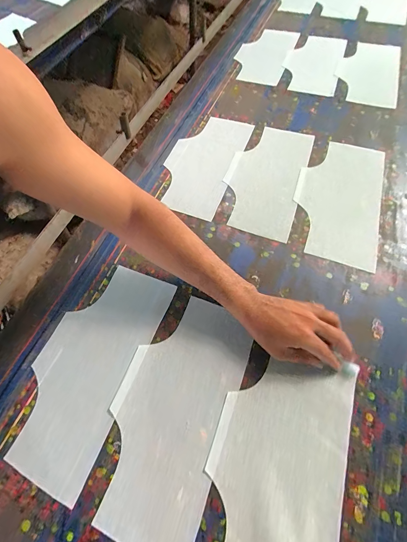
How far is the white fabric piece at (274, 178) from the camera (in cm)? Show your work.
Opposite edges: (278, 129), (251, 234)
Real span ≈ 24.2 cm
Apparent span = √((278 − 251)² + (234 − 129)²) = 108 px
Focal length ≈ 280 px
Depth = focal length × real span ÷ apparent span = 280 × 24.2 ÷ 108 = 62.7 cm
